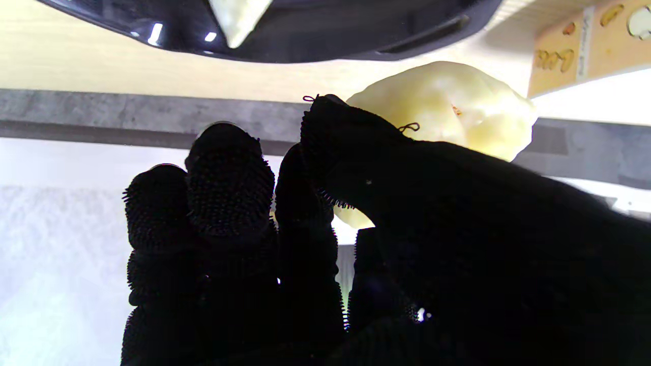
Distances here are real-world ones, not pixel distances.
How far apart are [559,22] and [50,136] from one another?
1.825 ft

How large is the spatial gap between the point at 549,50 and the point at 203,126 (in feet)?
1.273

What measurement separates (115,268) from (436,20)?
43.8 cm

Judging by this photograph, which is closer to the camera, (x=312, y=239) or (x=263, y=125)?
(x=312, y=239)

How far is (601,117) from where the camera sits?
1.723ft

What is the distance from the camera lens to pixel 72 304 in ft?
1.150

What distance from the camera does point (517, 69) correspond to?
0.293 m

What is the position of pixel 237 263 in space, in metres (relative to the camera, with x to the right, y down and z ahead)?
(-0.022, 0.023, 0.080)

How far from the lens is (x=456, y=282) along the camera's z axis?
0.050 metres

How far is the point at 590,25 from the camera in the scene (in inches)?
7.17

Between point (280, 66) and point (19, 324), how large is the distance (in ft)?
1.479

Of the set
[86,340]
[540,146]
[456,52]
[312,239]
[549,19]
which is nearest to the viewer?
[312,239]

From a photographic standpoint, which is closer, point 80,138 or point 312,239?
point 312,239

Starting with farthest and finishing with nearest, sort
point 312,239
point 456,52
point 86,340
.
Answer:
point 86,340 → point 456,52 → point 312,239

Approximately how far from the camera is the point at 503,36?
22.5 centimetres

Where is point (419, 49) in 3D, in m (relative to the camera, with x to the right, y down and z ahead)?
(0.061, -0.080, 0.163)

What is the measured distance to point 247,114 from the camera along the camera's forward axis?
413 millimetres

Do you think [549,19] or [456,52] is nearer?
[549,19]

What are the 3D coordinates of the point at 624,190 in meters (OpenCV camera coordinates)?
(0.636, 0.013, 0.561)

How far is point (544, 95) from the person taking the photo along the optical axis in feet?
0.679

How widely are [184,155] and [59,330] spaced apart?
0.889 ft

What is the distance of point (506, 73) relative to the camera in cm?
30.5

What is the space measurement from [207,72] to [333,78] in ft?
0.471
